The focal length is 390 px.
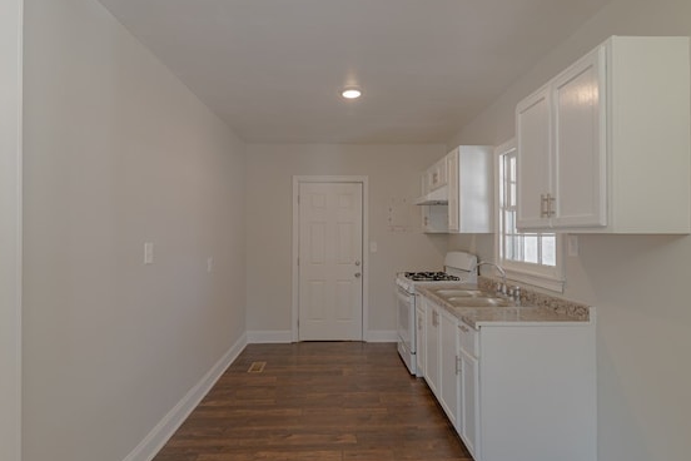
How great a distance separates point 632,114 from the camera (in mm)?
1547

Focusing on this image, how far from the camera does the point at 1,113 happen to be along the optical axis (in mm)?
1116

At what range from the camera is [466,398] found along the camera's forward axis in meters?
2.35

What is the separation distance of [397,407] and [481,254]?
1673mm

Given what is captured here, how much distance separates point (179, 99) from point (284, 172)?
7.03 ft

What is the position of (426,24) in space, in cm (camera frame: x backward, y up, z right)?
(-213, 112, 44)

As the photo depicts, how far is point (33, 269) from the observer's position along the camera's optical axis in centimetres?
150

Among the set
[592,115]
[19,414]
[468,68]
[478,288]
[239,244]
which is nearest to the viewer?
[19,414]

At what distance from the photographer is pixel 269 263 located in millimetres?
4974

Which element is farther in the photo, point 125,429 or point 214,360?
point 214,360

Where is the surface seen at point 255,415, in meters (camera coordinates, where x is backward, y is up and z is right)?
(-2.95, -1.40, -0.68)

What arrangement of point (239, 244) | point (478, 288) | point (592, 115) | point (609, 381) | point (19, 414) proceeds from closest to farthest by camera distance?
point (19, 414) < point (592, 115) < point (609, 381) < point (478, 288) < point (239, 244)

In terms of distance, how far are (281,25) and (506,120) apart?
1970 mm

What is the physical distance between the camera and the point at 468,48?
2.40 m

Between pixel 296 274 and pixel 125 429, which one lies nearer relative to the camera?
pixel 125 429

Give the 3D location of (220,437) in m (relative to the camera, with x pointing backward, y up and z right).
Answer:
(-2.63, -1.40, -0.84)

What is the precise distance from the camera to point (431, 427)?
2.76 meters

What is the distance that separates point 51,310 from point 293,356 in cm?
307

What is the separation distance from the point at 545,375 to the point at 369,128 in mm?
2954

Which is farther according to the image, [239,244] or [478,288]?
[239,244]

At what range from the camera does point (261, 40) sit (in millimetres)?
2295

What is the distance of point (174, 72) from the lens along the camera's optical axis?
8.98 feet

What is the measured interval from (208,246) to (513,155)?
2.74 m
